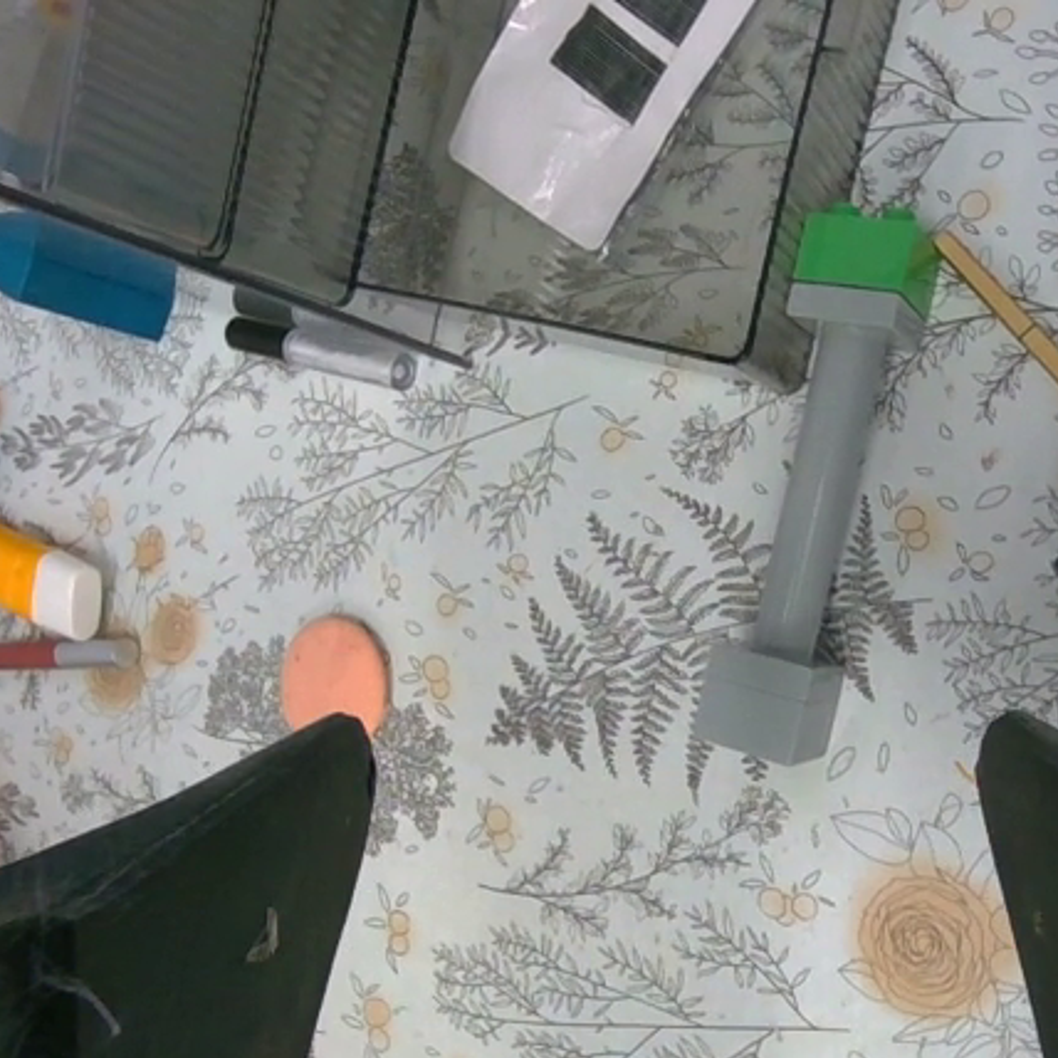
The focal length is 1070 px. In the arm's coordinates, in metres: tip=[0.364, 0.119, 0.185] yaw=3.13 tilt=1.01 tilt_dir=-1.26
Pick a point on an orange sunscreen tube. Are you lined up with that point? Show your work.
Orange sunscreen tube: at (11, 569)
Going straight down, the gripper lands at: (956, 700)
Error right in the picture ≈ -0.410 m
Error up in the picture ≈ 0.053 m
Picture right, in the arm's axes = (cos(yaw), sin(yaw)) = (cos(3.13), sin(3.13)) = (-1.000, 0.012)
Picture up, in the arm's axes = (-sin(yaw), cos(yaw)) = (-0.012, -1.000)
Move = error right * picture right + error up * picture up = -0.410 * (-1.000, 0.012) + 0.053 * (-0.012, -1.000) = (0.409, -0.058) m
Target = tip + move = (0.364, 0.119) + (0.409, -0.058) = (0.773, 0.061) m
Length of the move = sqrt(0.409^2 + (-0.058)^2) = 0.413 m
Lined up (within 0.02 m)? 0.413 >= 0.02, so no
